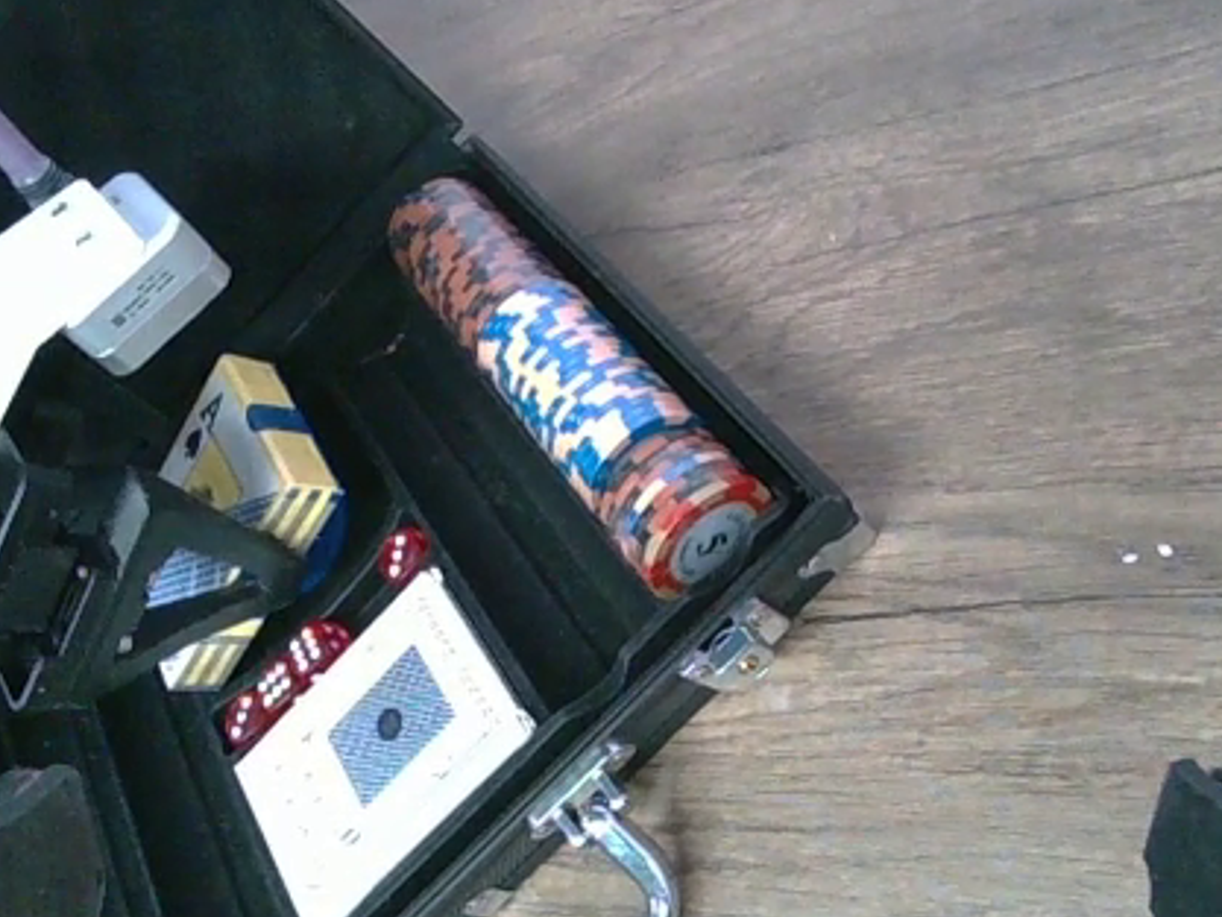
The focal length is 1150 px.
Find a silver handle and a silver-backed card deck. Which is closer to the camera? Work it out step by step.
Silver handle: pixel (590, 821), depth ~ 28.9 cm
Silver-backed card deck: pixel (414, 719), depth ~ 32.6 cm
Depths: 28.9 < 32.6
Answer: silver handle
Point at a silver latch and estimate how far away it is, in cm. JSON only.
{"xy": [739, 654], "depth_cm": 28.0}
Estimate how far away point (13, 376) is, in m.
0.29
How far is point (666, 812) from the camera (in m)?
0.31
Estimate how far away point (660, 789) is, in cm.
30.9
